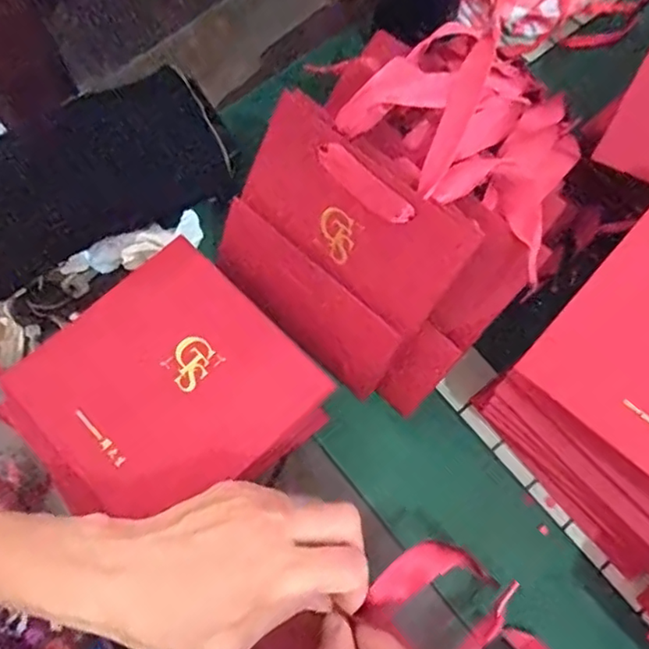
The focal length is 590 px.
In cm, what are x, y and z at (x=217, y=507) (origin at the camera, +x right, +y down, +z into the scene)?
(-5.0, 8.6, 27.8)

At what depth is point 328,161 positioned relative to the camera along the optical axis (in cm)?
33.3

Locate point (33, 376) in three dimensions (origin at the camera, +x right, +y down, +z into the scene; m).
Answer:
(-0.173, 0.031, 0.353)

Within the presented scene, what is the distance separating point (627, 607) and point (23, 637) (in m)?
0.372

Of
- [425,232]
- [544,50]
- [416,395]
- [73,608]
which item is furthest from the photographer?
[544,50]

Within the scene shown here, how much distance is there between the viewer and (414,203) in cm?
32.1

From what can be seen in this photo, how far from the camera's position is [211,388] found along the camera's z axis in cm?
35.2

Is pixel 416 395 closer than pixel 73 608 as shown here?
No

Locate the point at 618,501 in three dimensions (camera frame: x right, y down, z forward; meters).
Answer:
(0.160, 0.097, 0.323)

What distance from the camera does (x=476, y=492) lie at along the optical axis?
378 millimetres

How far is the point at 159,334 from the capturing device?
0.360m

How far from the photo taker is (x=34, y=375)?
354 millimetres

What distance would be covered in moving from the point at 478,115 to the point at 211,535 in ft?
0.858

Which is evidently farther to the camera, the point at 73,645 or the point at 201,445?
the point at 73,645

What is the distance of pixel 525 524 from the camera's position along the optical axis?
0.367 meters

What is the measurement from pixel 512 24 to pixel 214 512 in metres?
0.429

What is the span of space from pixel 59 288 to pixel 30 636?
0.225 m

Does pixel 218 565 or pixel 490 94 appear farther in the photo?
pixel 490 94

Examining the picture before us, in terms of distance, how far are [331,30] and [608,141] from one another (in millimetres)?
239

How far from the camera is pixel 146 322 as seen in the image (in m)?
0.363

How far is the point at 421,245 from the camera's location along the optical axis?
32.7 centimetres

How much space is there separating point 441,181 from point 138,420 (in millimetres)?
219

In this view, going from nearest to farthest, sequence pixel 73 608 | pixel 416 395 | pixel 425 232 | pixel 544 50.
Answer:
pixel 73 608 → pixel 425 232 → pixel 416 395 → pixel 544 50
